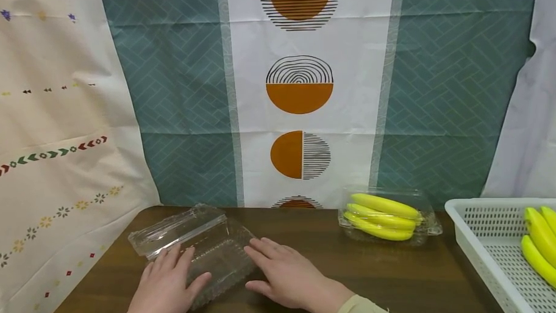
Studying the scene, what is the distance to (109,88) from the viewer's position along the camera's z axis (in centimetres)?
64.2

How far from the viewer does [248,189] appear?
786 millimetres

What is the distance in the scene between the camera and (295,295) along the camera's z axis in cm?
43.5

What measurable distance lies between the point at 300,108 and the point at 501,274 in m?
0.49

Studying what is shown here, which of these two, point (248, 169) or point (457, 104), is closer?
point (457, 104)

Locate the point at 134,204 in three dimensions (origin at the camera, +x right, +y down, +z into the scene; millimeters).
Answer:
(-396, 145, 787)

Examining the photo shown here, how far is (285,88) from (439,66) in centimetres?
32.7

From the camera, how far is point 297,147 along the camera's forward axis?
0.72m

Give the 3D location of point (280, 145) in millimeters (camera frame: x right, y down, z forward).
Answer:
(6, -31, 726)

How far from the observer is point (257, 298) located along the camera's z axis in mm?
550

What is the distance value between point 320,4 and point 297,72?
15.2 centimetres

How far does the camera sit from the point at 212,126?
0.70 metres

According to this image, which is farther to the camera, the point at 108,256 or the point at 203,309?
the point at 108,256

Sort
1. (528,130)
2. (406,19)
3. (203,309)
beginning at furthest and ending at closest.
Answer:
1. (528,130)
2. (406,19)
3. (203,309)

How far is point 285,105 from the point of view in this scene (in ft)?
2.23

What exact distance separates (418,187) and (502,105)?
0.27 meters

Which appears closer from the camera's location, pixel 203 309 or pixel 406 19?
pixel 203 309

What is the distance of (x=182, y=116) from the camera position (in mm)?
687

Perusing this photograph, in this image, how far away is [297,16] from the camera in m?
0.59

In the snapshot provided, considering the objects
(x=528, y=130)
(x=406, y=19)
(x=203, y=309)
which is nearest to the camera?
(x=203, y=309)

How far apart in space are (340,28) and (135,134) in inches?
21.64

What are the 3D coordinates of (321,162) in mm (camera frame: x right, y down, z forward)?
(109, 16, 729)

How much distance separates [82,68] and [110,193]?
1.099 ft
